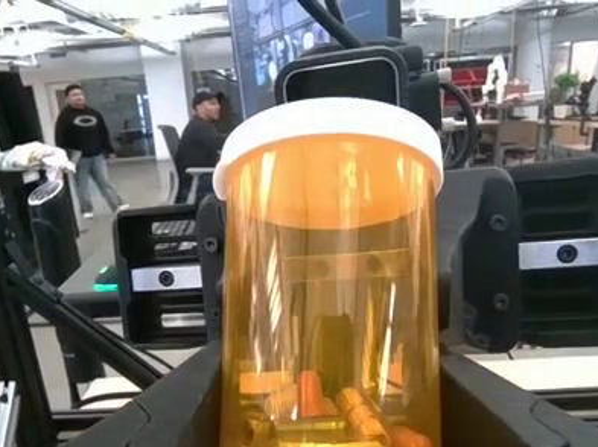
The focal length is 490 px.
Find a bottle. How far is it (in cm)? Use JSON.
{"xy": [329, 172], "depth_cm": 8.7}
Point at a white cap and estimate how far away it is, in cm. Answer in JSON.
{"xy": [332, 114], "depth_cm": 8.8}
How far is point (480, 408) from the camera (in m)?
0.075
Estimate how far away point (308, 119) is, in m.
0.089
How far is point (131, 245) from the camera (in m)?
0.191
